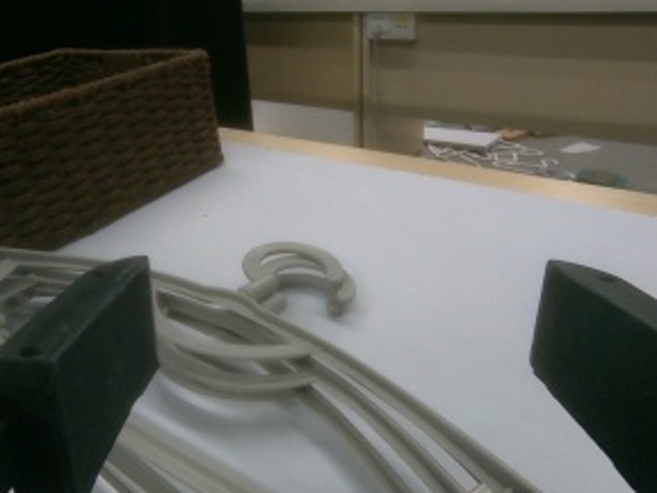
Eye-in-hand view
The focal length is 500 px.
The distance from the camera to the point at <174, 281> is 12.1 inches.
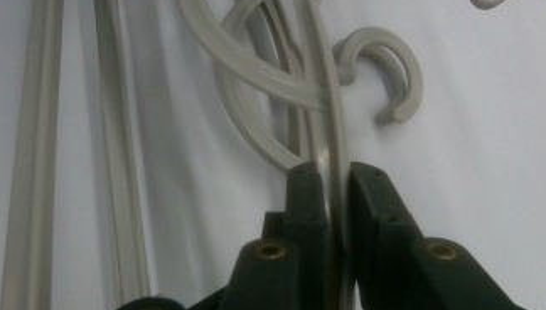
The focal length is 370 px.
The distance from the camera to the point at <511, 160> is 10.4 inches.
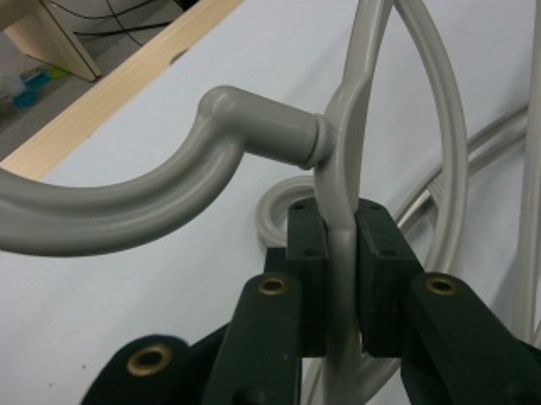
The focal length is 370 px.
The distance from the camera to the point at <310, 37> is 15.3 inches.
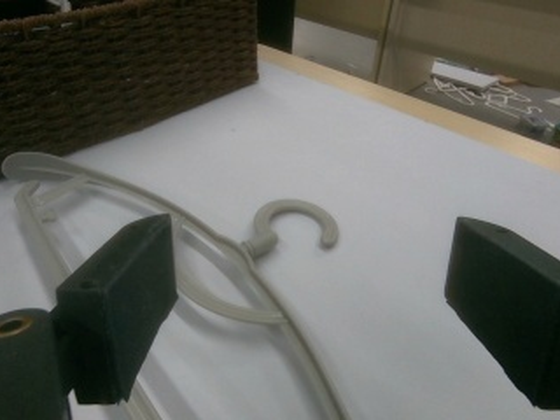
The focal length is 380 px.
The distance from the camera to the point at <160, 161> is 14.3 inches.
